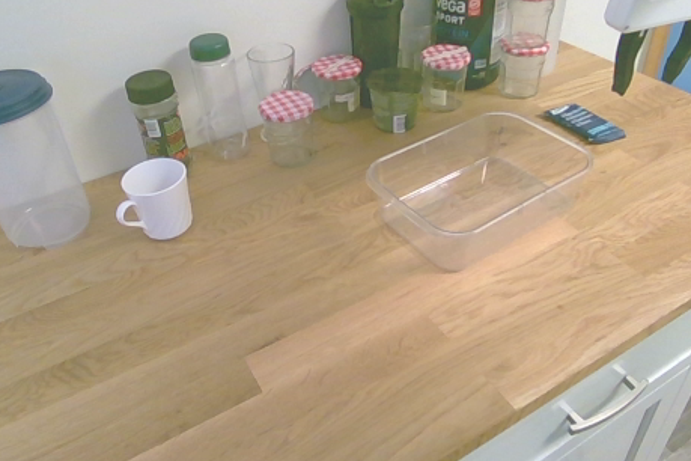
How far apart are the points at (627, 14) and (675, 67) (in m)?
0.172
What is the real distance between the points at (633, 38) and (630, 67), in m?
0.039
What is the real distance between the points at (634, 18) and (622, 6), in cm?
2.1
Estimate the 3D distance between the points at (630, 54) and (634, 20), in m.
0.064
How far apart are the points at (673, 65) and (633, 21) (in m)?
0.157
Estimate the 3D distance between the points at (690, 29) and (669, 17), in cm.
7.9
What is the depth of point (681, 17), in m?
0.723
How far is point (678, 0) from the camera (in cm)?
70.4
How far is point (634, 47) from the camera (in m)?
0.735
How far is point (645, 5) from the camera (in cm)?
68.7
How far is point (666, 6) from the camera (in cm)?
70.2
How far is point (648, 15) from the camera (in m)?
0.699
